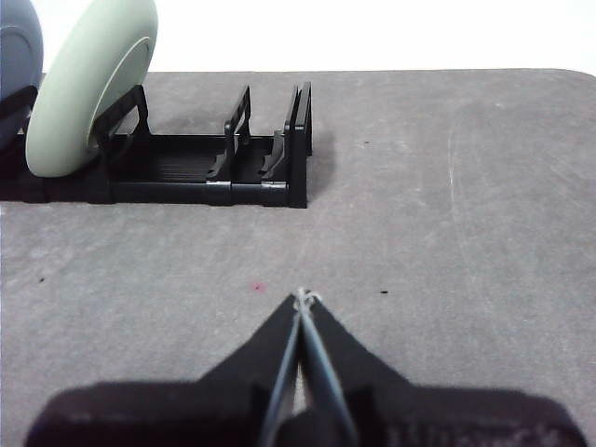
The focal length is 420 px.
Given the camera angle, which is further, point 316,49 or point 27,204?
point 316,49

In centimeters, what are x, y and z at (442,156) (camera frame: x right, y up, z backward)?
(14.7, 7.0, -45.2)

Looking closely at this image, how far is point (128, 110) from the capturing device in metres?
0.414

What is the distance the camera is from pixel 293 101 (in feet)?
1.296

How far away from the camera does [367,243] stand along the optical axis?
33.5 centimetres

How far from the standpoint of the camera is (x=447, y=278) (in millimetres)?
299

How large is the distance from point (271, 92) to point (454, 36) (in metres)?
0.308

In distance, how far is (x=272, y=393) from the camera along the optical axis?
0.078 m

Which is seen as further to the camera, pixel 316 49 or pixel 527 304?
pixel 316 49

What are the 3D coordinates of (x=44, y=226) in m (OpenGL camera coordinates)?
(-0.223, -0.004, -0.361)

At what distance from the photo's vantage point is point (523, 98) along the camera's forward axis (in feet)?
1.912

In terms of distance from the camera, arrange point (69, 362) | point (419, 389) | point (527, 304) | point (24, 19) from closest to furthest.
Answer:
point (419, 389) < point (69, 362) < point (527, 304) < point (24, 19)

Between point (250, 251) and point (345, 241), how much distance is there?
0.077m

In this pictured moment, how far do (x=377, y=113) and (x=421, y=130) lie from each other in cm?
7.4

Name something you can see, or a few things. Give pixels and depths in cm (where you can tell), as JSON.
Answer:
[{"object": "green plate", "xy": [88, 88], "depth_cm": 31.5}, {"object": "rack", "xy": [215, 158]}]

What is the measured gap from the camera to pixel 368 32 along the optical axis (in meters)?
0.675

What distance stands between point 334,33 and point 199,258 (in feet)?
1.652

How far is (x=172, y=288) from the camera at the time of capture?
0.977 feet
